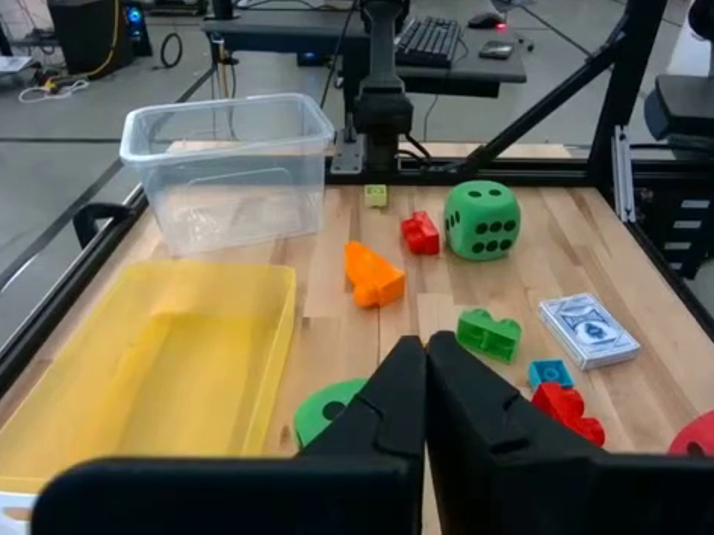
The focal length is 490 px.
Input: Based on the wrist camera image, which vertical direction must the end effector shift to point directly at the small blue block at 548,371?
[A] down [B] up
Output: A
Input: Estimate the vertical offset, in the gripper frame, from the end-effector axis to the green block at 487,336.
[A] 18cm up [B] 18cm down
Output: B
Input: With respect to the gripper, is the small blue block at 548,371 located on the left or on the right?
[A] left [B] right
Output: B
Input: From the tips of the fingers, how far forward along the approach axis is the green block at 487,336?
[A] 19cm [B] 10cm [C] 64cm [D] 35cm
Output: D
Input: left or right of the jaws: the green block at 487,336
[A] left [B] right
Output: B
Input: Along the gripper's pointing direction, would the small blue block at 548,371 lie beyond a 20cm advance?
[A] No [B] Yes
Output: B
